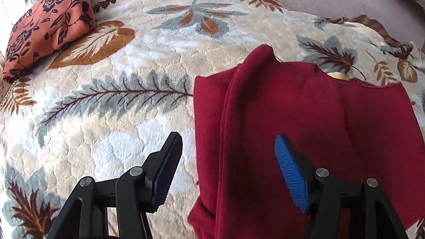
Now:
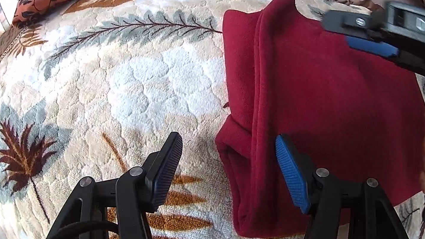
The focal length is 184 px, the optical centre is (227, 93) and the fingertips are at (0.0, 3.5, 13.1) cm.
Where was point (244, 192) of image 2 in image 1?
out of view
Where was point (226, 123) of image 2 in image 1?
[196, 205]
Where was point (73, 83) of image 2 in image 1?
[64, 157]
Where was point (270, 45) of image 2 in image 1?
[239, 116]
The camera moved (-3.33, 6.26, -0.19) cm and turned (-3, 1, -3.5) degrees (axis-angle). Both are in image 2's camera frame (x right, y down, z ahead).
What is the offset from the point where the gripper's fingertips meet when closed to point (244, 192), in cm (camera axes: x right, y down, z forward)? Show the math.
In image 1: out of view, so can't triangulate
Estimated depth ≈ 11.5 cm
Right of the camera ≈ 1.2 cm
Down from the camera ≈ 7.0 cm
Offset = (right, down, depth) − fingertips = (1.2, 7.0, 11.5) − (0.0, 3.5, 13.1) = (1.2, 3.5, -1.6) cm
If I closed now, would that point be between the fingertips? no
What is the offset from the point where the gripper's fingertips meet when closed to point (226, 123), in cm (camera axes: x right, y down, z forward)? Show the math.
In image 1: (196, 205)
Lens distortion: too large to triangulate
Estimated depth ≈ 13.8 cm
Right of the camera = (x − centre x) × depth ÷ focal length = (226 − 227) × 13.8 ÷ 184 = -0.1 cm
Down from the camera = (y − centre y) × depth ÷ focal length = (123 − 93) × 13.8 ÷ 184 = 2.2 cm
Offset = (right, down, depth) − fingertips = (-0.1, 2.2, 13.8) − (0.0, 3.5, 13.1) = (-0.1, -1.3, 0.7) cm
If I closed now, would that point be between the fingertips? maybe
